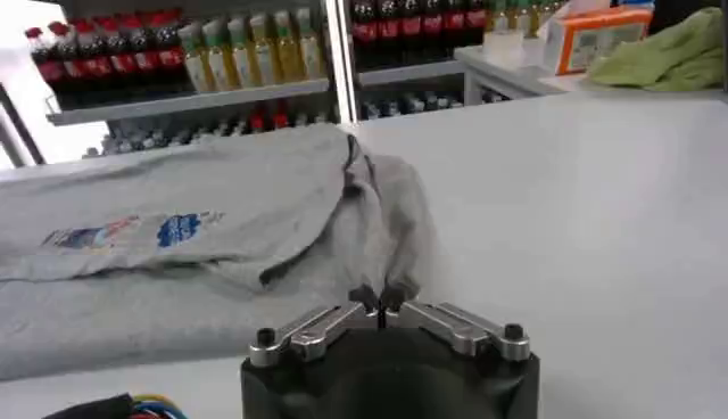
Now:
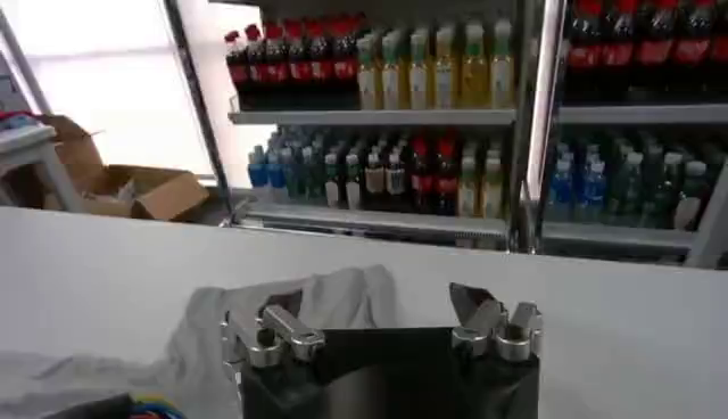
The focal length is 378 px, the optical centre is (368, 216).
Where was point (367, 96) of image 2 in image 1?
[199, 81]
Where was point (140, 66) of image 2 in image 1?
out of view
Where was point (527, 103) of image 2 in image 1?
[332, 69]
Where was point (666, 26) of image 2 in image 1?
[413, 7]
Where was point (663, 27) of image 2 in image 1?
[412, 8]
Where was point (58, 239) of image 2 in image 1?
out of view
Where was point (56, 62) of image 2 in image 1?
out of view
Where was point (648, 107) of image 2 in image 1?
[417, 65]
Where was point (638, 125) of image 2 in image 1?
[421, 85]
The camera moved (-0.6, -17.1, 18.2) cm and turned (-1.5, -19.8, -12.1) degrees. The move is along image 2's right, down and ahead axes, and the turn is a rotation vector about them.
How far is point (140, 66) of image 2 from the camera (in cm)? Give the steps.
Match in image 1: out of view, so can't triangulate
Depth ≈ 205.3 cm
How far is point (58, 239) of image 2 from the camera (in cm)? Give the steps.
Match in image 1: out of view, so can't triangulate
Depth ≈ 45.4 cm
